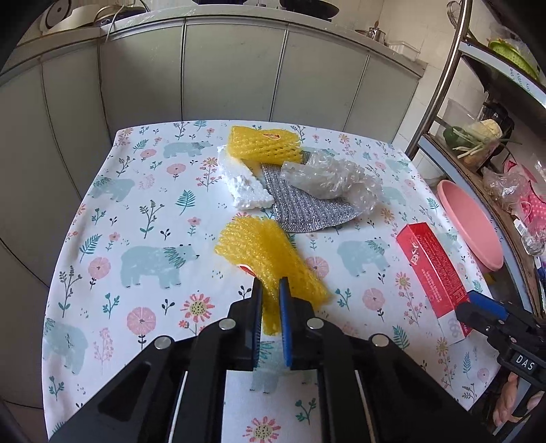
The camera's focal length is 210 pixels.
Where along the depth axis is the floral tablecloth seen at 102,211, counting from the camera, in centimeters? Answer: 16.0 centimeters
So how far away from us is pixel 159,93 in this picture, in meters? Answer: 0.636 meters
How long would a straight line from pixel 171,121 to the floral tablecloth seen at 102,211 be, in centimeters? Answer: 80.1 centimeters
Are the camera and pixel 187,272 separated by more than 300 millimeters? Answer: No
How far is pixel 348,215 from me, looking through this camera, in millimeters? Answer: 196 millimeters
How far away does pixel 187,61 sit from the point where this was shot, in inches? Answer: 22.3 inches
